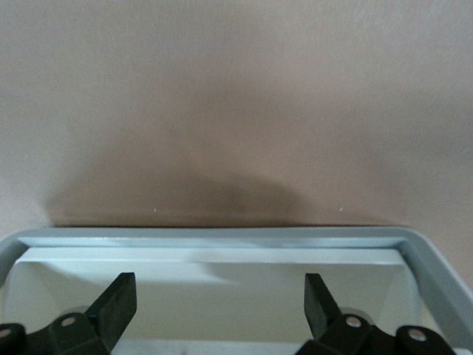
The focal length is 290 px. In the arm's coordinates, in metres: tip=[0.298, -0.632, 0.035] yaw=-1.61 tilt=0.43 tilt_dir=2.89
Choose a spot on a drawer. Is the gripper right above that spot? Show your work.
Drawer: at (222, 238)
Where the gripper would land: (224, 268)
Offset right in the picture ≈ -0.003 m
Offset up in the picture ≈ 0.013 m
Picture right, in the arm's axes = (cos(yaw), sin(yaw)) = (cos(-1.61), sin(-1.61)) = (-0.039, -0.999)
Picture up, in the arm's axes = (-sin(yaw), cos(yaw)) = (0.999, -0.039)
Move = offset right × picture right + offset up × picture up = -0.003 × (-0.039, -0.999) + 0.013 × (0.999, -0.039) = (0.013, 0.002) m
New position = tip + move = (0.298, -0.632) + (0.013, 0.002) = (0.311, -0.630) m
Distance to move = √(0.013² + 0.002²) = 0.013 m
Lined up (within 0.02 m)? 0.013 < 0.02, so yes
